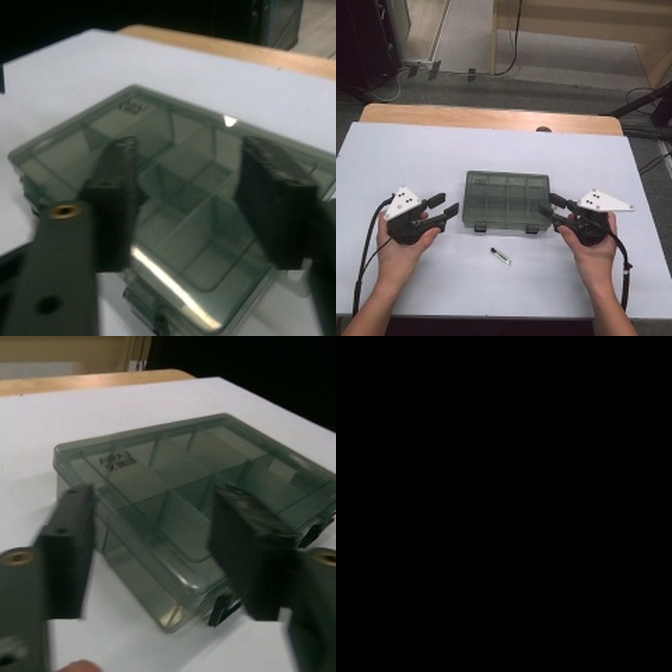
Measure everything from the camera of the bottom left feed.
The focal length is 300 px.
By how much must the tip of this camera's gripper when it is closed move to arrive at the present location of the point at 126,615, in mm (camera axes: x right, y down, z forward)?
(-16, 56, 57)

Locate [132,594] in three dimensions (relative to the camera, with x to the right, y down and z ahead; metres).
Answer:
(-0.022, 0.054, 0.181)

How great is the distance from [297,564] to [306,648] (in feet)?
0.058

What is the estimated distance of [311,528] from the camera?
247 millimetres

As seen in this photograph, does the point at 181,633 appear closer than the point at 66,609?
No

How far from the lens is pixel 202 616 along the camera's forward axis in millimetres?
185

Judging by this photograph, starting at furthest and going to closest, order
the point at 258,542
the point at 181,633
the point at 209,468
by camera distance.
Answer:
the point at 209,468
the point at 181,633
the point at 258,542

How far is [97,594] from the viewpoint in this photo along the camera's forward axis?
0.573ft

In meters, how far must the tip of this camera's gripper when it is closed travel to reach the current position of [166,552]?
0.043

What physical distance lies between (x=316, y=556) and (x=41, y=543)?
66 mm

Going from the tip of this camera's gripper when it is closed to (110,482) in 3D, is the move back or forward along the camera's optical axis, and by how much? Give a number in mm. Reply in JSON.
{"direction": "forward", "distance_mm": 72}

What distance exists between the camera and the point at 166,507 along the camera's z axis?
0.628 feet

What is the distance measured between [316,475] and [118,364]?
1783 mm

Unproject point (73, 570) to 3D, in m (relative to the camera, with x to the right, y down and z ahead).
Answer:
(-0.025, 0.017, 0.077)

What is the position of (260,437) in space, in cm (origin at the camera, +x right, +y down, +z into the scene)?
(8.4, -6.2, 29.7)

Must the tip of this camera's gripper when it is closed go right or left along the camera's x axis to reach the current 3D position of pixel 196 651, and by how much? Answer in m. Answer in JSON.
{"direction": "right", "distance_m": 0.022}

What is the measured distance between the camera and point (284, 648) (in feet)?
0.610

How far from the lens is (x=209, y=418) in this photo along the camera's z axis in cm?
30.5

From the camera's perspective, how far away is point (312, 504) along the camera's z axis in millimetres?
230

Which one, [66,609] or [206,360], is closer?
[66,609]

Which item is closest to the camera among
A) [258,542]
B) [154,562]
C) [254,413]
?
[258,542]

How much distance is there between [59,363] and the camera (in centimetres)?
167.2

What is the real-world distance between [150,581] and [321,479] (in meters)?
0.176

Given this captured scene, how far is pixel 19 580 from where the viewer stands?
0.205ft

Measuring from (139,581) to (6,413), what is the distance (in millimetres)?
247

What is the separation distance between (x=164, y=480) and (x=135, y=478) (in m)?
0.022

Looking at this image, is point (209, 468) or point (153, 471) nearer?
point (153, 471)
